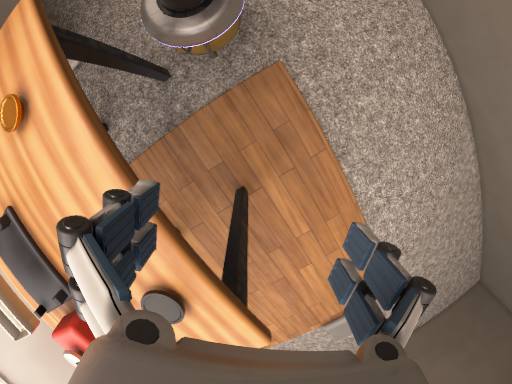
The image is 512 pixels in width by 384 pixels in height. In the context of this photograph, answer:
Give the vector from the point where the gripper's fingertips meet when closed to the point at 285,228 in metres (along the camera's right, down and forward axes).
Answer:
(0.157, 0.162, 1.086)

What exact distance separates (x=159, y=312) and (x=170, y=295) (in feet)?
0.158

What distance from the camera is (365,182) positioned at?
1.184 meters

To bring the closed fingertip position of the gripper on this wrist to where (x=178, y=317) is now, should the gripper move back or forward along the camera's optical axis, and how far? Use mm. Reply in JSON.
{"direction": "forward", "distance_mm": 188}

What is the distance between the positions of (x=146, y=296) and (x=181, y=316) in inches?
2.51

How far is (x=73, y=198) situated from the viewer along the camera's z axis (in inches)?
11.09

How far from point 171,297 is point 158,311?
47 millimetres

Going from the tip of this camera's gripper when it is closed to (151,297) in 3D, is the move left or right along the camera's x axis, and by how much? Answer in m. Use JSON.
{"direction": "left", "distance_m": 0.158}

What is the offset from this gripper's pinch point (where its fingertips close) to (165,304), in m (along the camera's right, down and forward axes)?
(-0.138, 0.146, 0.177)

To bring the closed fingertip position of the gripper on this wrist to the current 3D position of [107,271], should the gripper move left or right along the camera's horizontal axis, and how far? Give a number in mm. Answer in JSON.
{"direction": "left", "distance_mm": 40}

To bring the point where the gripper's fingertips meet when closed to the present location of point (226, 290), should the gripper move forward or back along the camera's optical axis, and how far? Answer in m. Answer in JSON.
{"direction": "forward", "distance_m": 0.217}

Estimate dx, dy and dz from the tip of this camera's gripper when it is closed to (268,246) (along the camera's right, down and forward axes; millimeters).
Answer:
(70, 266, 1121)

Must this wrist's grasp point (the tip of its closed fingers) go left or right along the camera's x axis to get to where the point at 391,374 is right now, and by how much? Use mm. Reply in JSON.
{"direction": "right", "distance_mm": 35}

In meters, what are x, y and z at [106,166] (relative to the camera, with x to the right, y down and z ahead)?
(-0.195, -0.033, 0.268)

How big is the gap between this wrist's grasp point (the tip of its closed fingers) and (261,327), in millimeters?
329

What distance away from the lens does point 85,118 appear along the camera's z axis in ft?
0.820

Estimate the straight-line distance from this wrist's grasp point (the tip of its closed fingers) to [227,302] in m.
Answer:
0.255

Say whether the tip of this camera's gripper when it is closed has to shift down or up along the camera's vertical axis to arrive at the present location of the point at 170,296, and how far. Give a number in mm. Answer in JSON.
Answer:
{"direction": "down", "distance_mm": 128}

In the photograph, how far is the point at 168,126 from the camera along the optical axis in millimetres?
1065

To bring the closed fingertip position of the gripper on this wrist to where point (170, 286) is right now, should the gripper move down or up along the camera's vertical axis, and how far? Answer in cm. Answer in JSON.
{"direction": "down", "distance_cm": 11.8}
